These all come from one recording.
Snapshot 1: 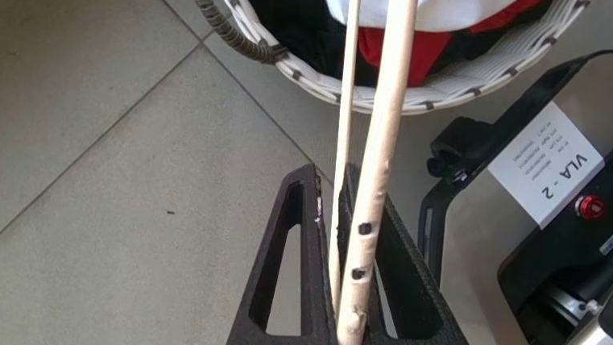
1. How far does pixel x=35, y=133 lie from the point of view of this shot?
76.6 centimetres
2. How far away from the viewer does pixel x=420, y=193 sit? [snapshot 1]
78.6 centimetres
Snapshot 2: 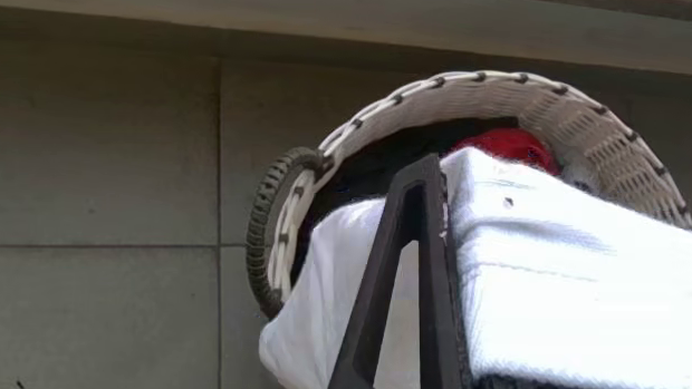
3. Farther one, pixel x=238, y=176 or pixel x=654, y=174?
Pixel x=238, y=176
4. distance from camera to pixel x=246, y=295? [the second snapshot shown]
88.7 centimetres
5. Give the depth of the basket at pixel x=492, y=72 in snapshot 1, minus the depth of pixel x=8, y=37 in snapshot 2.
-38.3 centimetres
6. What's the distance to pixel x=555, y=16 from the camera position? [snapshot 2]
87.4 centimetres
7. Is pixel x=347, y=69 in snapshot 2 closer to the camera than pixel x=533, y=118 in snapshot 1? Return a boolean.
False
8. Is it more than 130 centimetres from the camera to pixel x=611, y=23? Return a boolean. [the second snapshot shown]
False
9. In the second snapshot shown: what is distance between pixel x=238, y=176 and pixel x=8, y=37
31.5 centimetres
